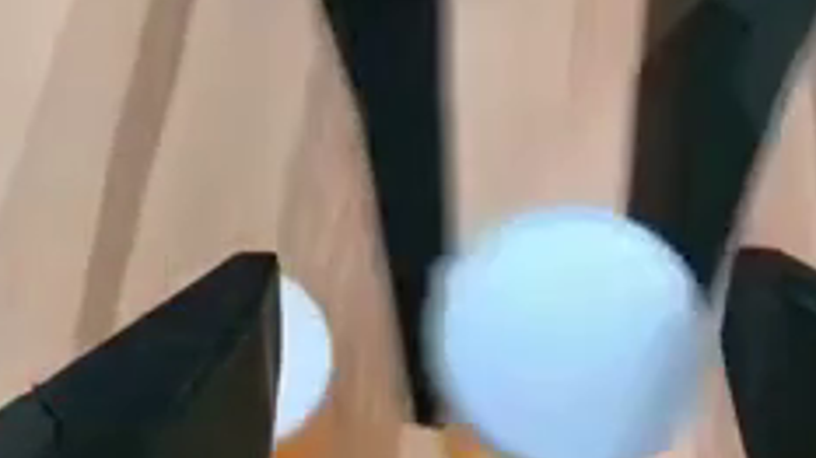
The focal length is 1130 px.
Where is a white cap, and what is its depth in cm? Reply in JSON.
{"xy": [565, 316], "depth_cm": 10.9}
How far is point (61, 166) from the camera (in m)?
0.368
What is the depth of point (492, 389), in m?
0.107
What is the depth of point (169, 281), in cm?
35.0
